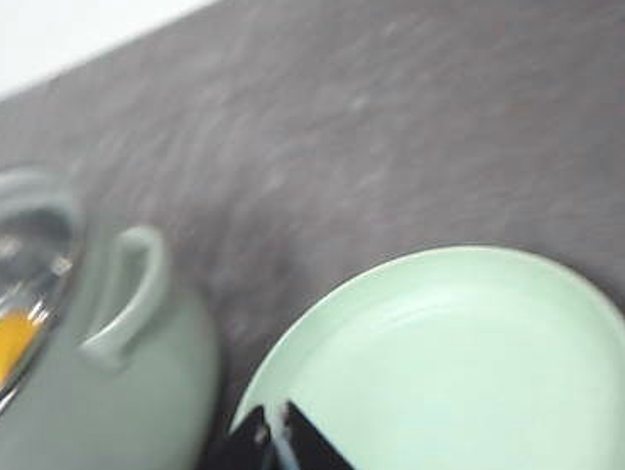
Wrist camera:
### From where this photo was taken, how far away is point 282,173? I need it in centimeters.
around 56.7 cm

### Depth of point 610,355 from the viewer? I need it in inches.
around 12.9 in

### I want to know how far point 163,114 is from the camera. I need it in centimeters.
around 73.5 cm

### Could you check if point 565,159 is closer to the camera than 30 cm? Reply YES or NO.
NO

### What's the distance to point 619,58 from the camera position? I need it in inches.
around 18.2 in

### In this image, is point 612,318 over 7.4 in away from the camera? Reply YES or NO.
YES

